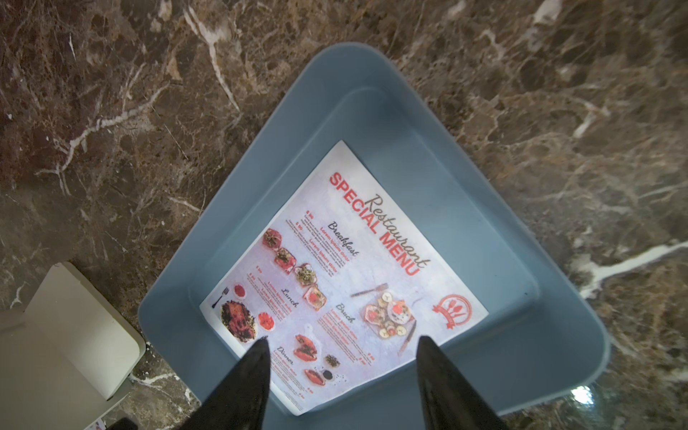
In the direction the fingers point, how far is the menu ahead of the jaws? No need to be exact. Estimated 7 cm.
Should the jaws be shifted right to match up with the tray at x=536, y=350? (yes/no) Yes.
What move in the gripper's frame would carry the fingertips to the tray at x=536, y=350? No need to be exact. You'd move 10 cm right, 3 cm down and 2 cm forward.
